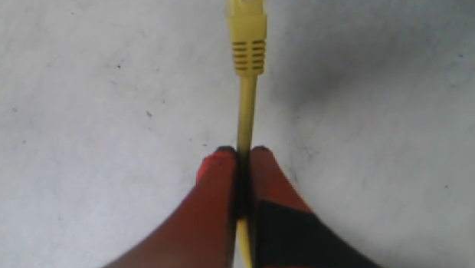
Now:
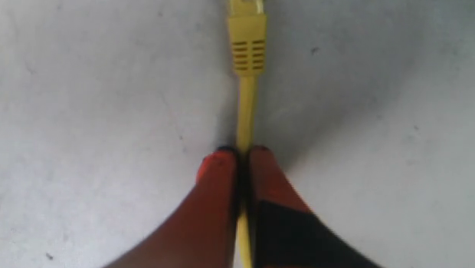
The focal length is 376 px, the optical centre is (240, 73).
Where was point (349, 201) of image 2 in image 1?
[395, 111]
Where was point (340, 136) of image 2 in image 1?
[393, 53]
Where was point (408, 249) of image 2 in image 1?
[444, 165]
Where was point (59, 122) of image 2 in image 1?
[174, 8]
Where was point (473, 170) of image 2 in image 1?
out of view
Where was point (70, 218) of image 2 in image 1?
[169, 86]
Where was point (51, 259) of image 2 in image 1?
[150, 117]
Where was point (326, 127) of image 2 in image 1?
[382, 44]
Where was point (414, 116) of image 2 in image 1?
[459, 44]
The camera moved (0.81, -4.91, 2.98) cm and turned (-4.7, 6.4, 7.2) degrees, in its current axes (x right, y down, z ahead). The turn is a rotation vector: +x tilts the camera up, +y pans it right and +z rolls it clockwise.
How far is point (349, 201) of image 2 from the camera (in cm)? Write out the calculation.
In image 1: (395, 111)
Lens distortion: small
Corrected for the turn = (395, 111) rotated by (4.7, -6.4, -7.2) degrees = (349, 63)
Parallax in y = 63 − 201 = -138 px
Pixels from centre = 63 − 73 = -10 px
Depth = (focal length × move down − pixels from centre × move ahead) ÷ parallax = (376 × (-4.91) − (-10) × 2.98) ÷ (-138) = (-1846.16 − (-29.8)) ÷ (-138) = -1816.36 ÷ (-138) = 13.2 cm
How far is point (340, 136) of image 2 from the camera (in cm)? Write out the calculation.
In image 1: (393, 53)
Lens distortion: small
Corrected for the turn = (393, 53) rotated by (4.7, -6.4, -7.2) degrees = (342, 7)
Parallax in y = 7 − 136 = -129 px
Pixels from centre = 7 − 73 = -66 px
Depth = (focal length × move down − pixels from centre × move ahead) ÷ parallax = (376 × (-4.91) − (-66) × 2.98) ÷ (-129) = (-1846.16 − (-196.68)) ÷ (-129) = -1649.48 ÷ (-129) = 12.8 cm
